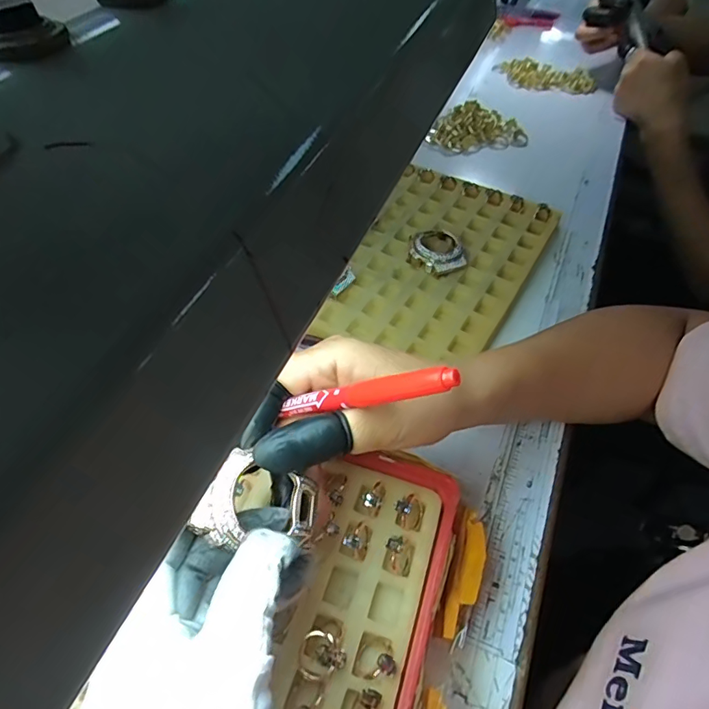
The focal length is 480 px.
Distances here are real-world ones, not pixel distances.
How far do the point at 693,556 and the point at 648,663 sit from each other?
5.9 centimetres

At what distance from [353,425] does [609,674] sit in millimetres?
173

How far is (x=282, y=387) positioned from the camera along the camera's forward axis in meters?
0.22

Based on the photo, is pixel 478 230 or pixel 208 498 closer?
pixel 208 498

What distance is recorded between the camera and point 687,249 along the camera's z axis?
618 millimetres

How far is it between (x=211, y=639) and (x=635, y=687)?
190 millimetres

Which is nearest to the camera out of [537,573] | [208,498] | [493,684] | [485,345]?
[208,498]

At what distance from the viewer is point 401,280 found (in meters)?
0.41

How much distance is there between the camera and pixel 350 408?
20.8 cm

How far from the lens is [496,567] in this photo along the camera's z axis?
28.2 centimetres

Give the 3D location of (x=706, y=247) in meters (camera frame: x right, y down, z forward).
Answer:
(0.448, -0.136, 0.612)

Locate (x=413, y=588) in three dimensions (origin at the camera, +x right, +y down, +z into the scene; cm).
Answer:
(3.1, 12.4, 25.4)

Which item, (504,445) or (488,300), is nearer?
(504,445)

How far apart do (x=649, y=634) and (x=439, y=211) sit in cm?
37.8

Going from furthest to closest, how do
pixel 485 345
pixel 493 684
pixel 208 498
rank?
pixel 485 345, pixel 493 684, pixel 208 498

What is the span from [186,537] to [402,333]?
232mm

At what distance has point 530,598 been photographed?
271 millimetres

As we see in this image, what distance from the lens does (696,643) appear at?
20.8cm

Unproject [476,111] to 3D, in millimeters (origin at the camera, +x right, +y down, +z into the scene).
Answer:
(149, -297, 587)

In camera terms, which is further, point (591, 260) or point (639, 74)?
point (639, 74)

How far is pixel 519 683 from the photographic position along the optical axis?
247mm

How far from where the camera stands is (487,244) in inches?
17.58

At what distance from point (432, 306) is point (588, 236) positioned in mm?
206
